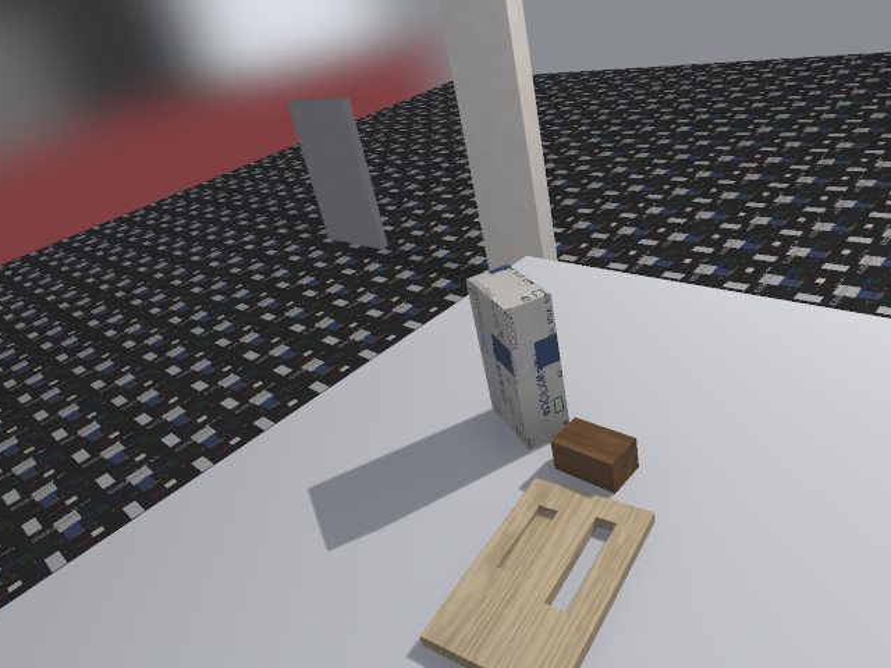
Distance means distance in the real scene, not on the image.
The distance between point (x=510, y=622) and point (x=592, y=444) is 12.8 cm.
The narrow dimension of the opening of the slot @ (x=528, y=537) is 1.3 cm.
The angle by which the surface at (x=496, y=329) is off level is 90 deg.
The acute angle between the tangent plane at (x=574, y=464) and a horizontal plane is 90 deg.
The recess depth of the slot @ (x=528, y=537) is 0.4 cm.
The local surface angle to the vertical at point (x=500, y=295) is 89 deg.
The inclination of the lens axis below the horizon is 29 deg.
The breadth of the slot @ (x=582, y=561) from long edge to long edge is 1.3 cm.
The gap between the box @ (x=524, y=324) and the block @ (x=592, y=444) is 1.4 cm.
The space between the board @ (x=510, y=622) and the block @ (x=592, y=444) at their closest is 1.3 cm.
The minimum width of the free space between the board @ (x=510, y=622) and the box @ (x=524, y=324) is 3.7 cm.
